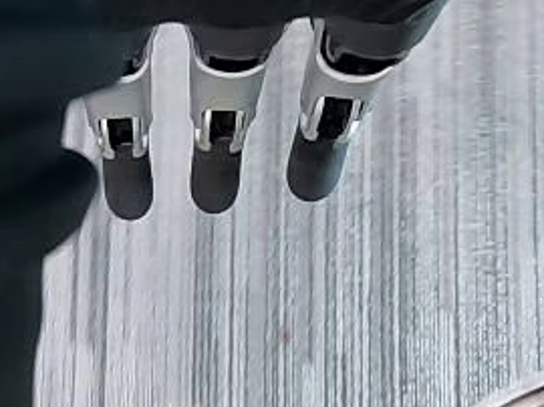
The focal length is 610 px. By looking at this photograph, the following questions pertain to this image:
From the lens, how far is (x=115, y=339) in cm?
60.7

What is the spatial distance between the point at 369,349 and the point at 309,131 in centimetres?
42.3

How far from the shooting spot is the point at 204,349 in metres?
0.587

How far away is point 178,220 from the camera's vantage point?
61.3 centimetres

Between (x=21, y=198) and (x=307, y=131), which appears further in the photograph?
(x=307, y=131)

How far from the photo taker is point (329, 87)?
15.0cm

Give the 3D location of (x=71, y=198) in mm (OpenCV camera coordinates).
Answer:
(-21, -1, 62)

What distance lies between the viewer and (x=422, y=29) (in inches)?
4.80

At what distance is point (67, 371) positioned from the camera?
2.011ft

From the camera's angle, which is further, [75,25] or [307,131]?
[307,131]

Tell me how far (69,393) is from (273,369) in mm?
221

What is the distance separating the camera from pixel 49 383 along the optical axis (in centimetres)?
61.6

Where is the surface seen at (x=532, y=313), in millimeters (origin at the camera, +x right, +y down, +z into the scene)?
(212, 93, 542)

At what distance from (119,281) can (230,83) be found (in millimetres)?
490

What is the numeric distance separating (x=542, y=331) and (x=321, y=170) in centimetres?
42.5

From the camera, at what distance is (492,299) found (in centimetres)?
54.9

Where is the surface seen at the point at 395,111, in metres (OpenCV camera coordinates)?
(0.109, -0.081, 0.585)

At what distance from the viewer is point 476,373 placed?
1.780ft

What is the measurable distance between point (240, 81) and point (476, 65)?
46.2 centimetres

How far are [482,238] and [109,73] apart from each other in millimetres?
529
